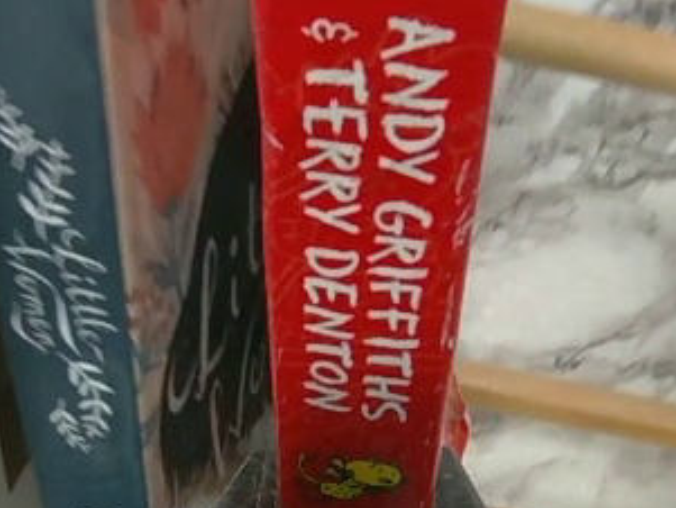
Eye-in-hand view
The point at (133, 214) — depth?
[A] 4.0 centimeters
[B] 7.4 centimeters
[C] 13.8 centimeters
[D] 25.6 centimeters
[C]
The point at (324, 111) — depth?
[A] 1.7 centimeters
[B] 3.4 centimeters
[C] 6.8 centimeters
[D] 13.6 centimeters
[C]
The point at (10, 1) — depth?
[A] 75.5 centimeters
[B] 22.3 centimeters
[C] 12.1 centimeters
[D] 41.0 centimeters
[C]
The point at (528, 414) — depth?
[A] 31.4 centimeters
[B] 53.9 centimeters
[A]
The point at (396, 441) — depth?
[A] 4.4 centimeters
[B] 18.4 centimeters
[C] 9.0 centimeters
[C]
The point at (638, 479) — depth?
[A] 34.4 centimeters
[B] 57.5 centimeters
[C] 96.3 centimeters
[A]
